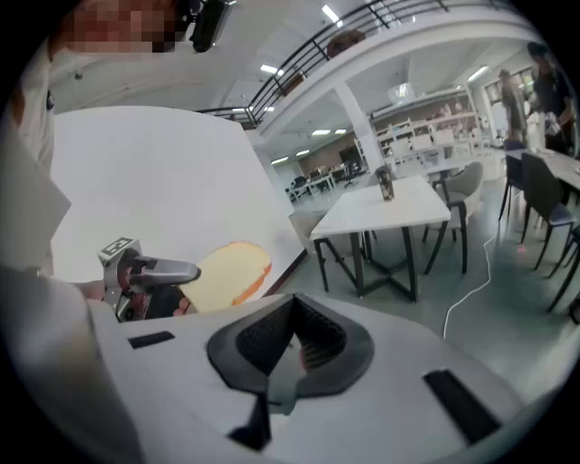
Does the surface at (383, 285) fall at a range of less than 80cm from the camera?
Nope.
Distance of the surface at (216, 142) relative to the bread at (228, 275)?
About 153.1cm.
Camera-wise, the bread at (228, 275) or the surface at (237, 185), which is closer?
The bread at (228, 275).
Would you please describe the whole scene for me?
This is a wide-angle view of a bright, open indoor space with white tables, chairs and an upper level with a railing. In the foreground, a gripper is near a pale slice of bread with a brown crust, beside a large white surface. A few people are standing in the background on the right.
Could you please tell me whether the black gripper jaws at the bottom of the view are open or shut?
The black gripper jaws are open, with a gap between them.
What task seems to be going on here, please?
Handling a slice of bread with a gripper
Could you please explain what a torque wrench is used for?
A torque wrench is used to tighten bolts or nuts to a specific torque.
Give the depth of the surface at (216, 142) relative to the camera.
About 116.0cm.
